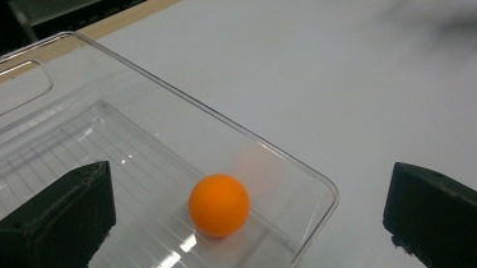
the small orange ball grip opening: 0.04m.
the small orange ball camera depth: 0.17m.
